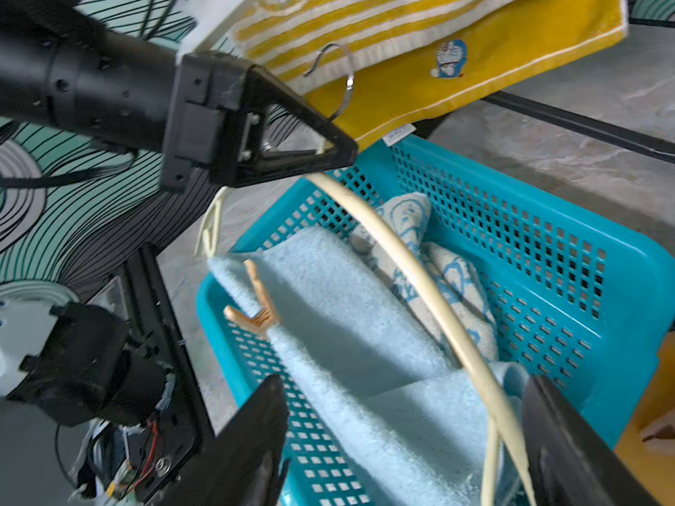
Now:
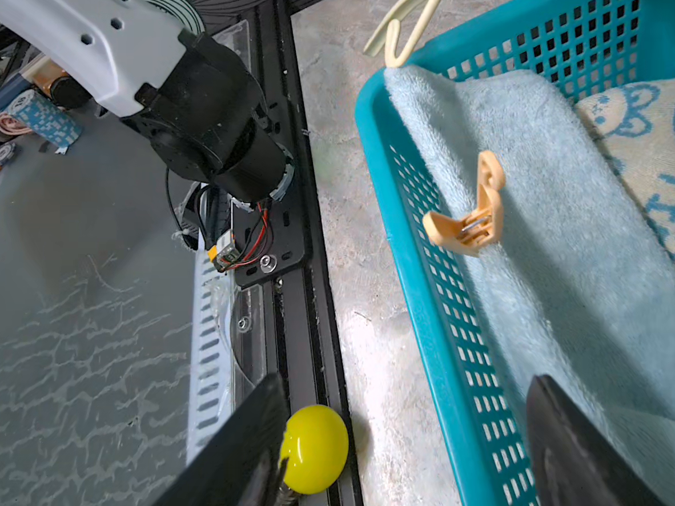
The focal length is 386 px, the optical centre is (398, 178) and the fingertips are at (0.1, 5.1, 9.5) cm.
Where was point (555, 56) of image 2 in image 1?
[325, 212]
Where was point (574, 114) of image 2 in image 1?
[342, 241]
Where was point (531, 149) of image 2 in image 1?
[316, 272]
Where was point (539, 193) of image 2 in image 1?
[319, 296]
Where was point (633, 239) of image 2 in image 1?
[373, 300]
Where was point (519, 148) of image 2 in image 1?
[308, 274]
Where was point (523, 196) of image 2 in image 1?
[310, 301]
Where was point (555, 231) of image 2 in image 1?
[328, 314]
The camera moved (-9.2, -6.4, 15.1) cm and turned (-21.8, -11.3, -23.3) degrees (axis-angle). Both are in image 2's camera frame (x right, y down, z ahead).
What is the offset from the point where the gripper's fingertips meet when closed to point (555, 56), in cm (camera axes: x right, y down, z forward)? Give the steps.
In image 1: (325, 212)
Lens distortion: small
Corrected for the turn = (325, 212) rotated by (21.8, 11.3, 23.3) degrees = (422, 48)
Shift in x = 422 - 555 = -133 px
Pixels from centre = 422 - 398 = 24 px
Depth = (focal length * move right - pixels from centre * move ahead) / shift = (386 * (-9.2) - 24 * 15.1) / (-133) = (-3551.2 - 362.4) / (-133) = -3913.6 / (-133) = 29.4 cm
Right of the camera: about 11.9 cm
Down from the camera: about -8.7 cm
From the fingertips = (right, down, depth) - fingertips = (11.9, -8.7, 29.4) - (0.1, 5.1, 9.5) = (11.8, -13.8, 19.9) cm
Would closing now pinch that exact spot? no
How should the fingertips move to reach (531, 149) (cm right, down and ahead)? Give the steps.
In image 1: (316, 272)
Lens distortion: small
Corrected for the turn = (316, 272) rotated by (21.8, 11.3, 23.3) degrees = (392, 102)
Shift in x = 392 - 531 = -139 px
Pixels from centre = 392 - 398 = -6 px
Depth = (focal length * move right - pixels from centre * move ahead) / shift = (386 * (-9.2) - (-6) * 15.1) / (-139) = (-3551.2 - (-90.6)) / (-139) = -3460.6 / (-139) = 24.9 cm
Right of the camera: about 8.6 cm
Down from the camera: about -1.7 cm
From the fingertips = (right, down, depth) - fingertips = (8.6, -1.7, 24.9) - (0.1, 5.1, 9.5) = (8.5, -6.8, 15.4) cm
Would closing now pinch that exact spot? no
